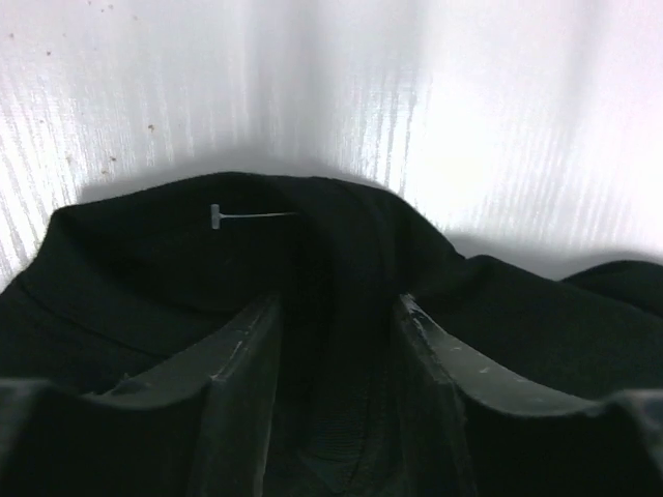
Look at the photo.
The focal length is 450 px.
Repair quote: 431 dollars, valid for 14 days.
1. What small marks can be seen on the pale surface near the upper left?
There are a few small, dark brownish specks scattered there.
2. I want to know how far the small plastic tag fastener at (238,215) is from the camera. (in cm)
13.0 centimetres
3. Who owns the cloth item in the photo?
The photo doesn't show who owns it, so I can't tell.
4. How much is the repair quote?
431 dollars
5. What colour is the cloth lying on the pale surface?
Black
